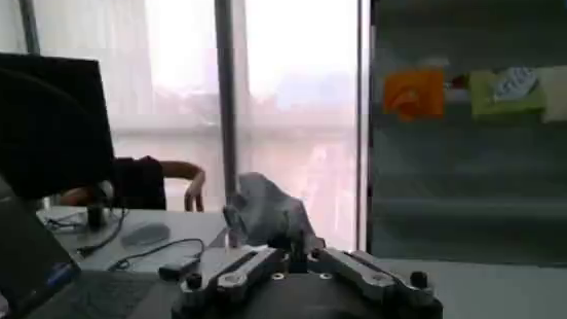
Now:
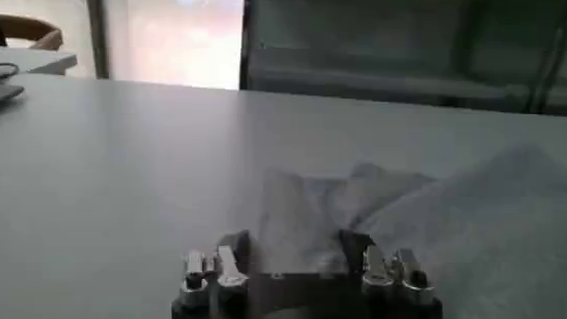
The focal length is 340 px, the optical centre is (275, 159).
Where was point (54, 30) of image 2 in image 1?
[201, 171]
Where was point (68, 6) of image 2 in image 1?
[210, 150]
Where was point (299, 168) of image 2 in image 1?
out of view
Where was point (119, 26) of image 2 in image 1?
[248, 160]
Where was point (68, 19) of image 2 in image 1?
[208, 158]
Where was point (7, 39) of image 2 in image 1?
[165, 179]
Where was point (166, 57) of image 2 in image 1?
[287, 183]
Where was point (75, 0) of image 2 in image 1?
[215, 143]
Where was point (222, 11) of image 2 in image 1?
[336, 142]
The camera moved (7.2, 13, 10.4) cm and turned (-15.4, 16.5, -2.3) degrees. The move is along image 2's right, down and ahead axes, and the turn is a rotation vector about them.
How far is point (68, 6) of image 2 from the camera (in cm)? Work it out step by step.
In image 1: (210, 150)
Lens distortion: small
With the camera's turn undone = (210, 150) rotated by (15.4, -16.5, 2.3) degrees = (95, 43)
Parallax in y = 43 - 6 = 37 px
Pixels from centre = 43 - 159 = -116 px
Depth = (focal length * move down - pixels from centre * move ahead) / parallax = (340 * 13 - (-116) * 10.4) / 37 = (4420 - (-1206.4)) / 37 = 5626.4 / 37 = 152.1 cm
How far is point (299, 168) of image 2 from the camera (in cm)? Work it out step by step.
In image 1: out of view, so can't triangulate
Depth by eye ~ 33.3 cm
